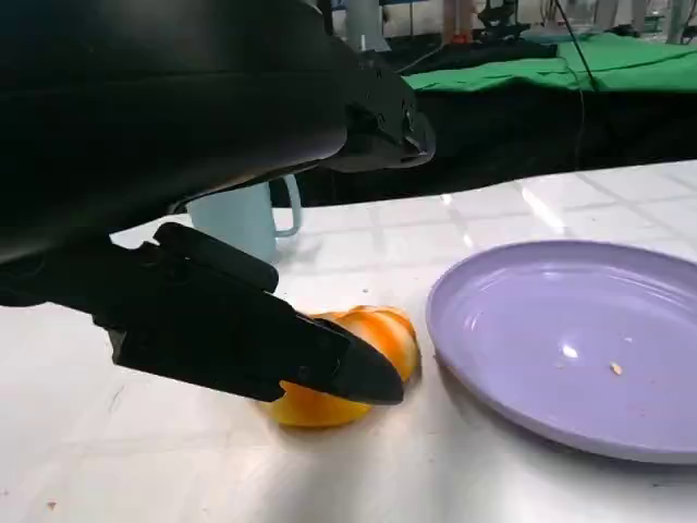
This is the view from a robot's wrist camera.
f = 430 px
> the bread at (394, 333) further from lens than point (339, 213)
no
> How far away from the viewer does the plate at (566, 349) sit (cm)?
26.6 cm
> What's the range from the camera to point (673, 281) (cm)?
29.3 cm
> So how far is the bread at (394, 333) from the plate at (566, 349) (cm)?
11.2 cm
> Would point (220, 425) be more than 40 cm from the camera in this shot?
no
